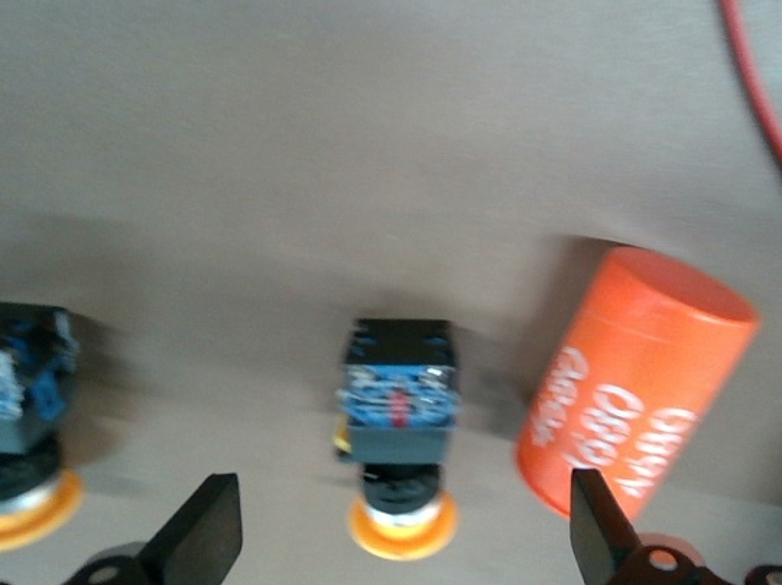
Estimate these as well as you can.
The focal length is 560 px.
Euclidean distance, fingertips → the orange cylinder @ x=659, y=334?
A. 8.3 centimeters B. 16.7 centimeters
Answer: A.
